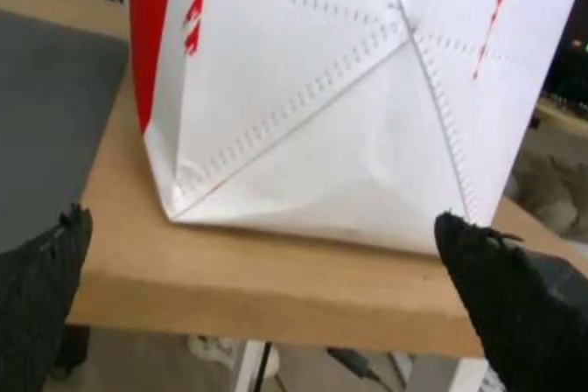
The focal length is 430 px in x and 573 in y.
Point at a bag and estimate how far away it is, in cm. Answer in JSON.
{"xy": [341, 65], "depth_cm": 19.9}
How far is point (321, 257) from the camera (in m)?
0.222
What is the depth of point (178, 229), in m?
0.216
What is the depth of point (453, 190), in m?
0.225
